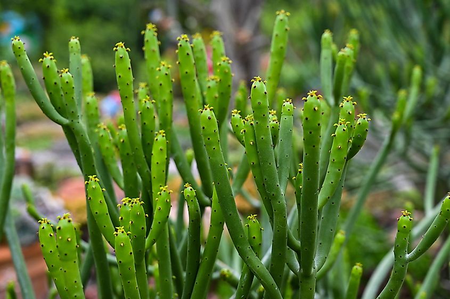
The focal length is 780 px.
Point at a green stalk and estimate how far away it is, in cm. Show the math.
Pixel: (269, 177)
Endpoints: (256, 76), (280, 284)
Size in the image = sqrt((280 - 256)^2 + (284 - 76)^2) = 209 px
Physical size ≈ 21.0 cm
Depth = focal length * physical size / size in the image = 780 * 21.0 / 209 = 78.4 cm
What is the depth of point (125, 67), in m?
0.824
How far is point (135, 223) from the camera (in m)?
0.789
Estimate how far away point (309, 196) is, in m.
0.783
